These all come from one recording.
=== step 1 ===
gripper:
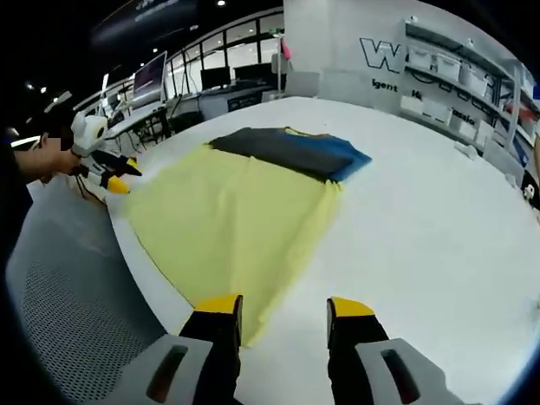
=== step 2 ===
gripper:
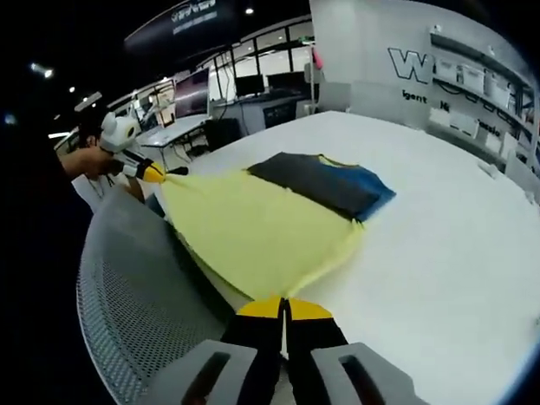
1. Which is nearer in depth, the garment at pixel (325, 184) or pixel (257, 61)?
The garment at pixel (325, 184)
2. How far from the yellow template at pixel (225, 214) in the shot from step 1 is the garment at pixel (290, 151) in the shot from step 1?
About 7.7 inches
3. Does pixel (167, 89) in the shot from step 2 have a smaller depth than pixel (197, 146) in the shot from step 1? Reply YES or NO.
NO
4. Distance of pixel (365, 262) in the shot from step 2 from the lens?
About 9.1 inches
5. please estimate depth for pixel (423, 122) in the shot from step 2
About 64.8 inches
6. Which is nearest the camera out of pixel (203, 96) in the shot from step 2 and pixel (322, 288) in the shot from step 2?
Pixel (322, 288) in the shot from step 2
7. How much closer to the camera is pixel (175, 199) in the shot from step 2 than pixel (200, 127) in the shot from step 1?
12.2 inches
